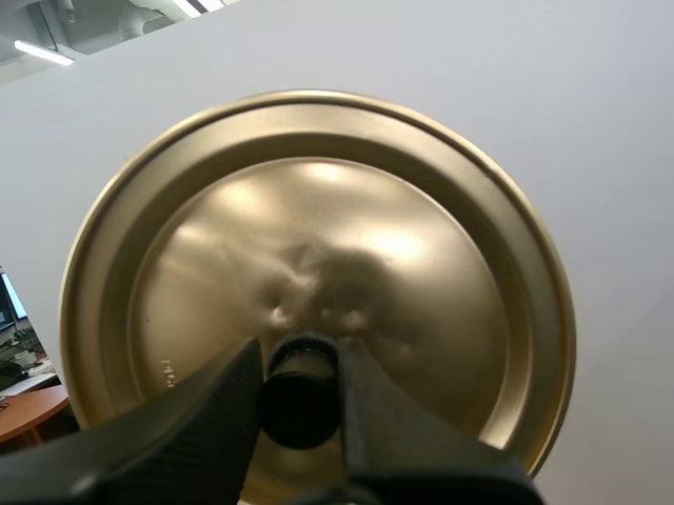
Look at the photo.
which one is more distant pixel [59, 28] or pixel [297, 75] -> pixel [59, 28]
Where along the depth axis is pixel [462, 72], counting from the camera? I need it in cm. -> ~45.1 cm
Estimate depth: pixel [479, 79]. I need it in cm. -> ~45.1 cm
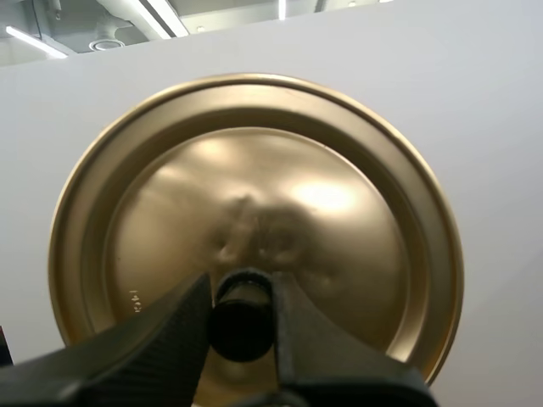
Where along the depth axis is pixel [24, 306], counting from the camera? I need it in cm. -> ~51.3 cm
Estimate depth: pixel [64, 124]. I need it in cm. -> ~48.4 cm
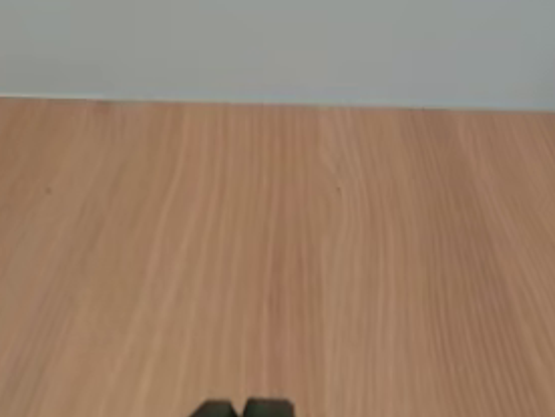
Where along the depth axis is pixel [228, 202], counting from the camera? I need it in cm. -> ~39.7 cm
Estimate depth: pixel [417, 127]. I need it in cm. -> ~46.4 cm
